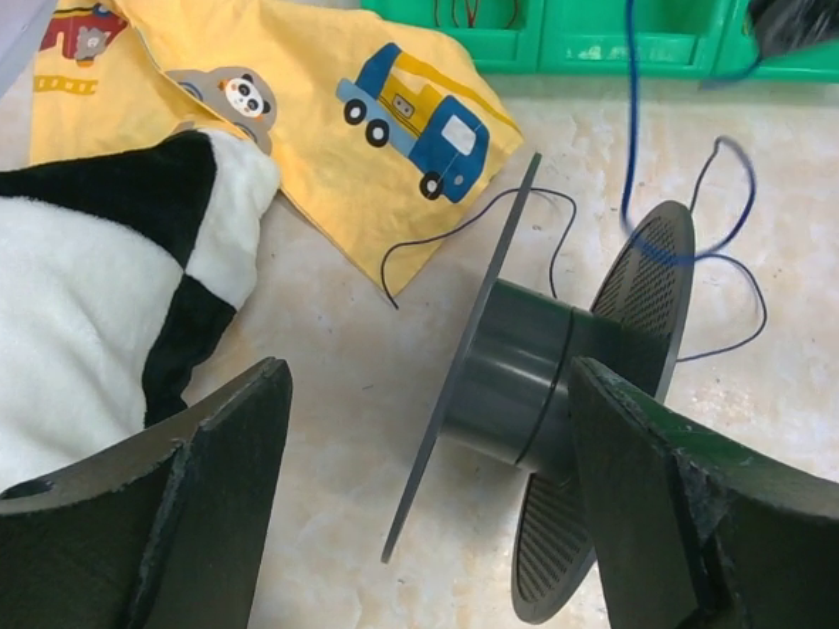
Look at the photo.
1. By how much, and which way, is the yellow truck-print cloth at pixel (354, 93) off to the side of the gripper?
left by 5.1 cm
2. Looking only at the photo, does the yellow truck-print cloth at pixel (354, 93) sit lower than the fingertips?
no
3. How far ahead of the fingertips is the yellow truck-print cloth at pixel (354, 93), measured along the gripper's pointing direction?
28.8 cm
